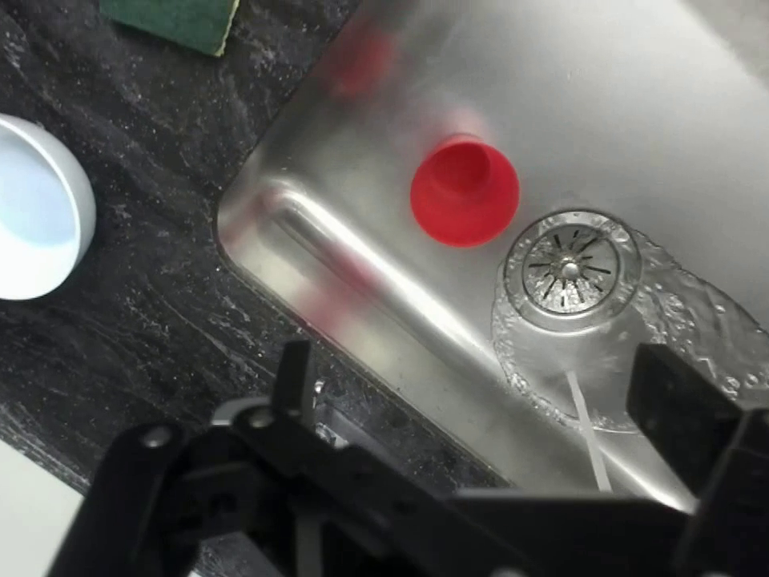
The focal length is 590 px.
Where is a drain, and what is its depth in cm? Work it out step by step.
Location: (573, 267)
Opposite edges: (505, 270), (640, 270)
Size in the image = 640 - 505 = 135 px
Actual size ~ 11.6 cm
Depth = focal length * actual size / size in the image = 590 * 11.6 / 135 = 50.7 cm
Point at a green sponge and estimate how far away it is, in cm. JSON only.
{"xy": [192, 25], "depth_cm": 32.3}
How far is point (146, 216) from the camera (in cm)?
39.5
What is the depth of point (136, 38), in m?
0.348
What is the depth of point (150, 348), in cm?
43.8
